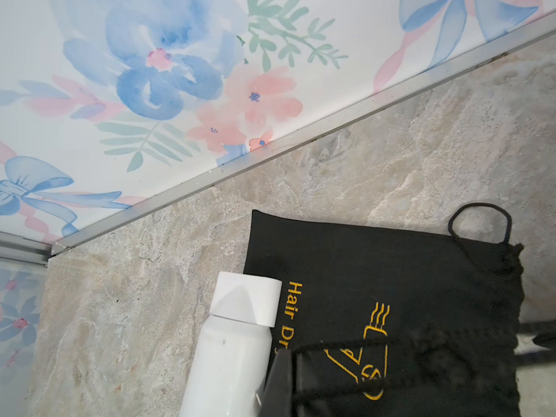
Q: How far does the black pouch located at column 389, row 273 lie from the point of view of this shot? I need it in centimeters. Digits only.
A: 23.0
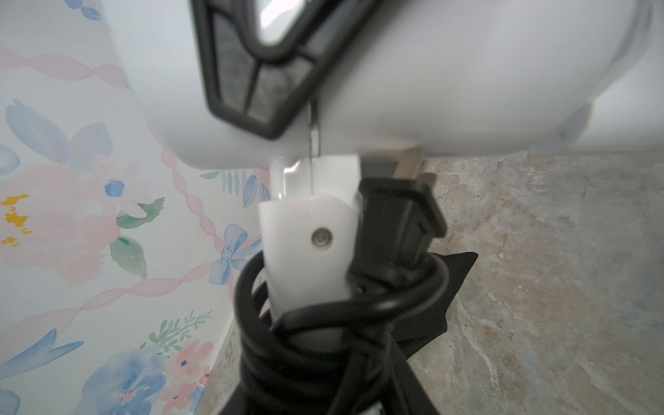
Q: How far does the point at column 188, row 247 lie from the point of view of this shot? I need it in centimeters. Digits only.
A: 52.1
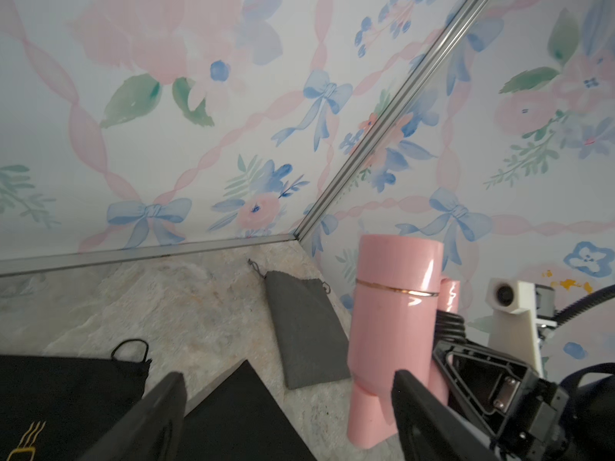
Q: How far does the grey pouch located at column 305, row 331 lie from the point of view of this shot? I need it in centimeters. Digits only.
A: 56.1
